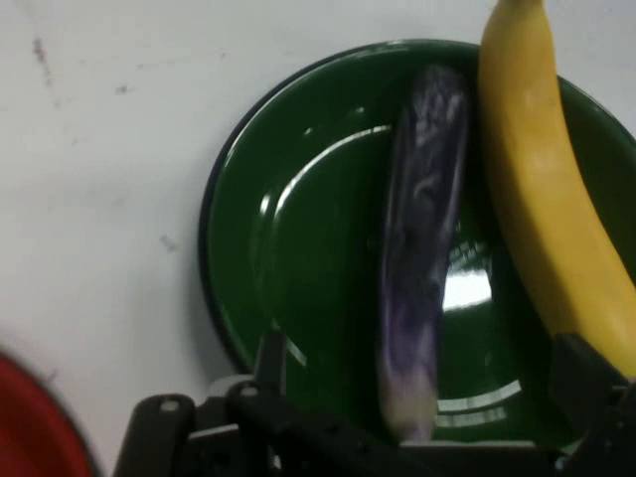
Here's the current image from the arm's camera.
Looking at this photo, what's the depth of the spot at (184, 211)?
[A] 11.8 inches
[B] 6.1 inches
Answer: A
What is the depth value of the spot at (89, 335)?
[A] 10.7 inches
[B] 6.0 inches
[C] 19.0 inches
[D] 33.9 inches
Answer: A
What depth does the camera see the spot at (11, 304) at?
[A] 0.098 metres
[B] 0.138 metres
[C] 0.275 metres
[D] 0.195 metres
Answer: C
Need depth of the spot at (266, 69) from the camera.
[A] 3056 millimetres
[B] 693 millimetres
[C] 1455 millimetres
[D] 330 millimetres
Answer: D
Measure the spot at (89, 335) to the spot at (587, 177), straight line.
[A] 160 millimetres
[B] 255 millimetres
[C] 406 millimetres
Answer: B
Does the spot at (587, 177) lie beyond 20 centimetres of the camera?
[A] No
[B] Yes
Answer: B
